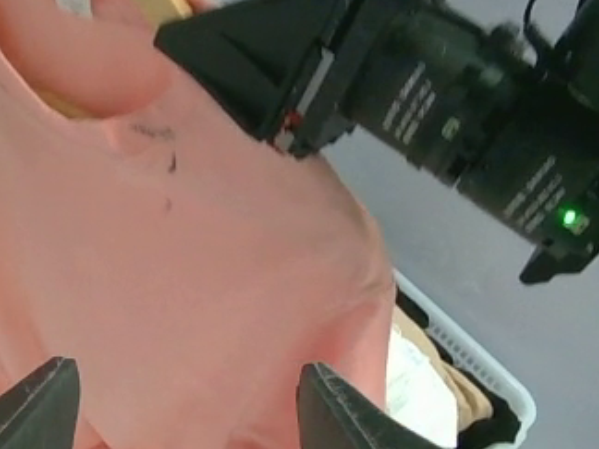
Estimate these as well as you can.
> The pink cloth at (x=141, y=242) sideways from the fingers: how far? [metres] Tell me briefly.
From here, 0.028 m to the left.
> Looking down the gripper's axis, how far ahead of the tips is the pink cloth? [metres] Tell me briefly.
0.206 m more.
